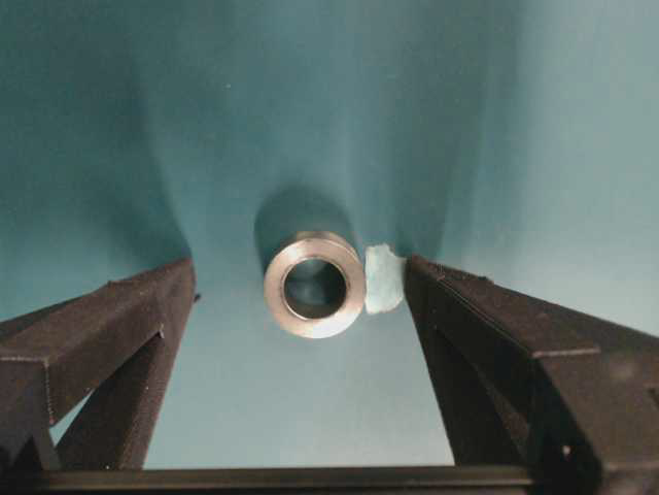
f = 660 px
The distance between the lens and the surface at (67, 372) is 10.0 centimetres.
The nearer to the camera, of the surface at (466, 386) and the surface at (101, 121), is the surface at (466, 386).
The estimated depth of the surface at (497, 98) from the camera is 16.0 centimetres.
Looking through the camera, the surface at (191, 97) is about 15.9 centimetres away.
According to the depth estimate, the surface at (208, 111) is 16.0 centimetres from the camera.
